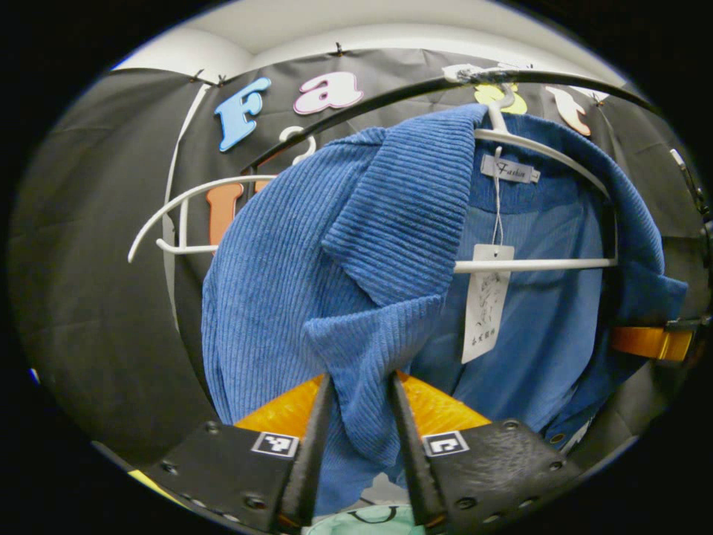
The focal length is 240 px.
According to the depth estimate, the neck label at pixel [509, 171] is 117 millimeters from the camera.
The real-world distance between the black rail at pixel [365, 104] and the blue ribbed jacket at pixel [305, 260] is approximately 184 millimeters.
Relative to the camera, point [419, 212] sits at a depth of 95 millimeters.
